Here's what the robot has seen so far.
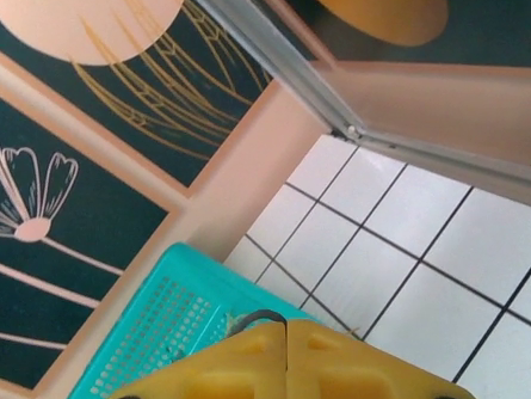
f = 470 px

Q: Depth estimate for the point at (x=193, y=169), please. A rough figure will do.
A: 682 mm.
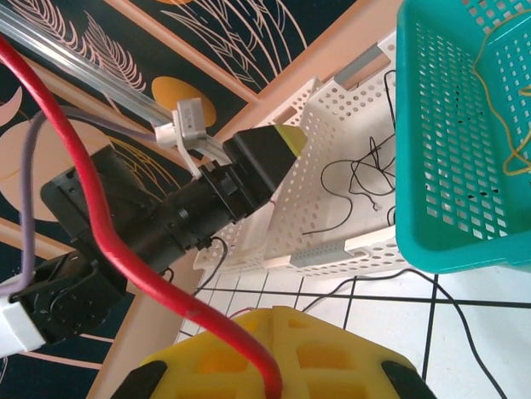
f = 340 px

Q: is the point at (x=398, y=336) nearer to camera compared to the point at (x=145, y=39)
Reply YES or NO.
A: YES.
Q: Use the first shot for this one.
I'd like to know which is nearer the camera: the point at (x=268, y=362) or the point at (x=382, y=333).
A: The point at (x=268, y=362).
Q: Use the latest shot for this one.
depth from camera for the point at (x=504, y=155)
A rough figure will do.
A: 293 mm.
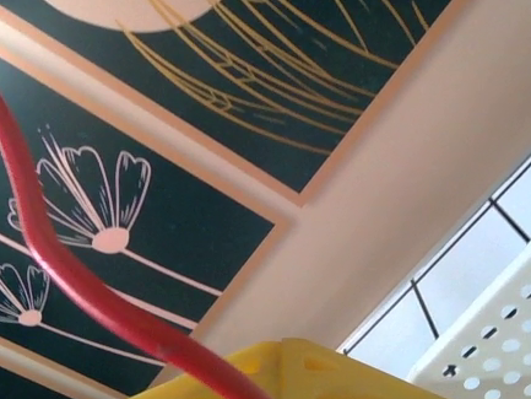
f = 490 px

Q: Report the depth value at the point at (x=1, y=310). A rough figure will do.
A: 560 mm.
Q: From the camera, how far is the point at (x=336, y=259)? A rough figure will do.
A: 526 mm.
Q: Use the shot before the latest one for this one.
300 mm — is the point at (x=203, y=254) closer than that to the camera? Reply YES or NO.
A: NO.
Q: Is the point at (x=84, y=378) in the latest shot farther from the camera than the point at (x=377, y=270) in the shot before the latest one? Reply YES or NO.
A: YES.
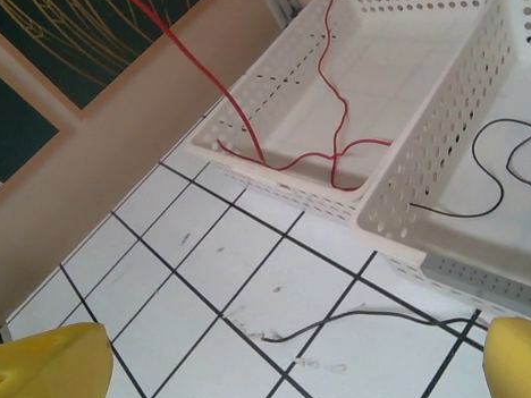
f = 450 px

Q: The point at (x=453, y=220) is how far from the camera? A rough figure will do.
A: 367 mm.
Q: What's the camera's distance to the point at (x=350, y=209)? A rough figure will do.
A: 366 mm.
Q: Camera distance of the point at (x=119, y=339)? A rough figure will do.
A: 492 mm.
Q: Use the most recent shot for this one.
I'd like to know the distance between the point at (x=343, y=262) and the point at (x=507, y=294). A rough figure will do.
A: 179 mm.
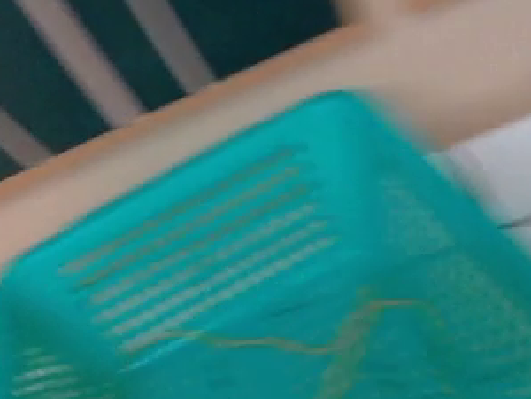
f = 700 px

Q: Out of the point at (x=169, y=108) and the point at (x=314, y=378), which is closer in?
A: The point at (x=314, y=378).
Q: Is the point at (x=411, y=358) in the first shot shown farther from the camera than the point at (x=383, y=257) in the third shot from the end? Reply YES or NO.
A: NO.
